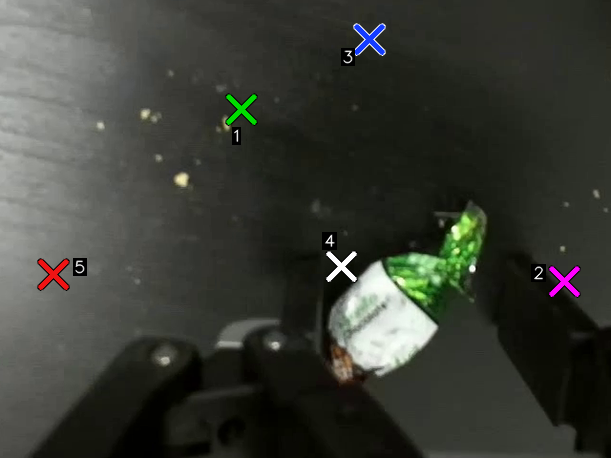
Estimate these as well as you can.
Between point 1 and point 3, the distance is 3.1 cm.
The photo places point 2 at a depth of 17.5 cm.
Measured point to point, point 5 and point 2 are 12.4 cm apart.
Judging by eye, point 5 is 16.5 cm from the camera.
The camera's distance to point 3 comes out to 14.7 cm.
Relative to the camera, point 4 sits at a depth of 16.9 cm.
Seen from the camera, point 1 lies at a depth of 15.1 cm.
